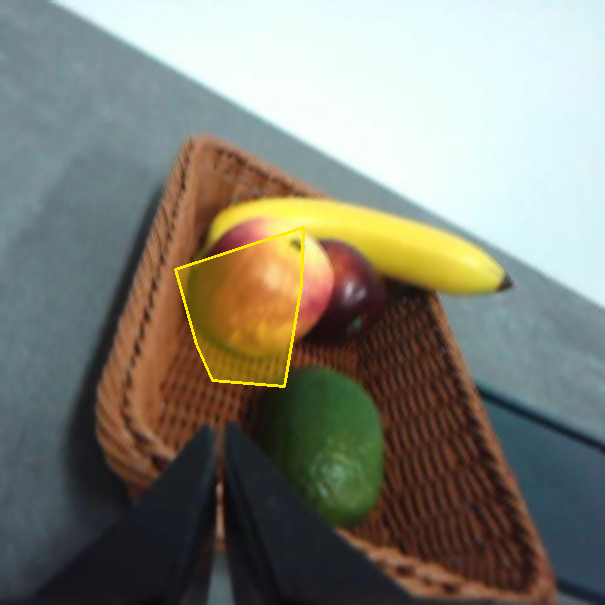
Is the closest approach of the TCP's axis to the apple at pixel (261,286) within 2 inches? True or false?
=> True
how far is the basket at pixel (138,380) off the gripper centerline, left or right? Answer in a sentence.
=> Centering the tool tip on the basket at pixel (138,380) calls for a sideways translation of 1.1 inches left.
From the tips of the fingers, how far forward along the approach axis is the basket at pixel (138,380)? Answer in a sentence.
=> The approach-axis offset between the TCP and the basket at pixel (138,380) is 2.6 inches.
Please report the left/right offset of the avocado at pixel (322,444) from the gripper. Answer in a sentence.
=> The lateral offset of the avocado at pixel (322,444) from the gripper fingertips is 1.6 inches right.
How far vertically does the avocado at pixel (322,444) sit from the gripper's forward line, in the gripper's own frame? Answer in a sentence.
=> The gripper's vertical error to the avocado at pixel (322,444), expressed in its own frame, is 2.5 inches down.
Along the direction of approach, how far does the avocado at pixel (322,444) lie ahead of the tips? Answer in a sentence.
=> Counting only the direction the gripper points, the avocado at pixel (322,444) is ahead of the jaw tips by 3.7 inches.
